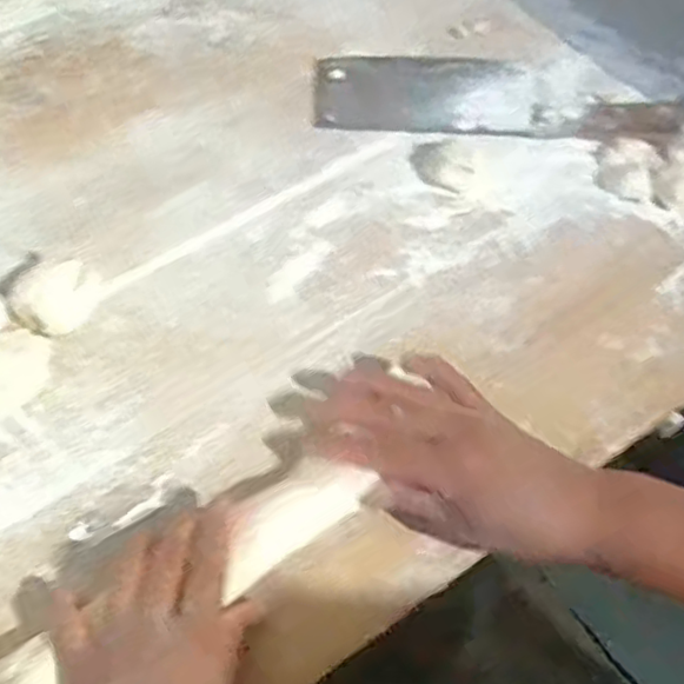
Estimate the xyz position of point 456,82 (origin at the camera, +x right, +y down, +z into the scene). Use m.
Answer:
(0.096, -0.220, 0.656)

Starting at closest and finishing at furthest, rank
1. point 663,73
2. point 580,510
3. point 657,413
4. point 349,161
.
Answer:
point 580,510 < point 657,413 < point 349,161 < point 663,73

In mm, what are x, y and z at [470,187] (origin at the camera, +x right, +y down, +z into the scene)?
(98, -118, 592)

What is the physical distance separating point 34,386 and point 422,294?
0.276m

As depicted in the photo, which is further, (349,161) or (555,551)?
(349,161)

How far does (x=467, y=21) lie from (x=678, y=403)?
41.3 centimetres

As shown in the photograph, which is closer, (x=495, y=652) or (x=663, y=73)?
(x=495, y=652)

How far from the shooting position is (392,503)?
0.436m

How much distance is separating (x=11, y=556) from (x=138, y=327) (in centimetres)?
17.0

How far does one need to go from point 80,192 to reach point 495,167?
1.052 feet

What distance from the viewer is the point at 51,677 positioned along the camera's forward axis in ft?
1.175

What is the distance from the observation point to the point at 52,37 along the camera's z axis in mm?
648

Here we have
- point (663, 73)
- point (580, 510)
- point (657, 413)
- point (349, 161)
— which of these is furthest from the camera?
point (663, 73)

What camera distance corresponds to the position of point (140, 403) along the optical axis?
474mm

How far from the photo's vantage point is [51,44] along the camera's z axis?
64.3 cm

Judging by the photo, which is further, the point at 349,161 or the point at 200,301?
the point at 349,161

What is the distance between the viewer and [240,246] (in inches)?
21.46

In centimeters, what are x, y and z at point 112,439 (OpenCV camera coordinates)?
(-14.6, 6.2, 45.7)

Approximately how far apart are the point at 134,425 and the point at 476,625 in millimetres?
271

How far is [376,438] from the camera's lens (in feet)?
1.447

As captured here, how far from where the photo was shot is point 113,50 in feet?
2.152

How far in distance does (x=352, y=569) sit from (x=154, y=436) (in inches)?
5.91

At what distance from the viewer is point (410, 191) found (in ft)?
1.955
